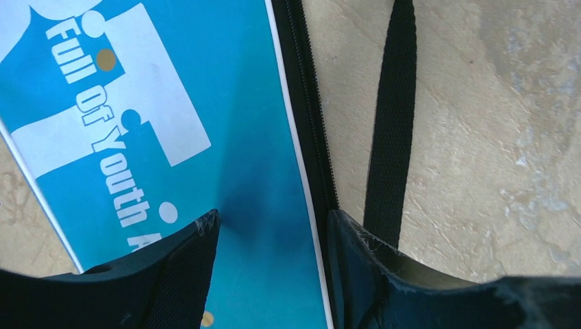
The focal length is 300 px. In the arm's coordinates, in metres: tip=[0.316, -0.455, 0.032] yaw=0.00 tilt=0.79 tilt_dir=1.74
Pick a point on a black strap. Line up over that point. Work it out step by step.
Black strap: at (396, 94)
Where the gripper would land: (281, 214)
Error right in the picture ~ 0.057 m
Error up in the picture ~ 0.062 m
Picture right, in the arm's axes = (cos(yaw), sin(yaw)) = (cos(0.00), sin(0.00)) = (1.000, 0.000)
Picture up, in the arm's axes = (-sin(yaw), cos(yaw)) = (0.000, 1.000)
Move = error right * picture right + error up * picture up = 0.057 * (1.000, 0.000) + 0.062 * (0.000, 1.000) = (0.057, 0.062) m
Goal = tip + move = (0.316, -0.455) + (0.057, 0.062) = (0.373, -0.393) m
Length of the move = sqrt(0.057**2 + 0.062**2) = 0.084 m
Already lined up (within 0.02 m)? 0.084 >= 0.02, so no
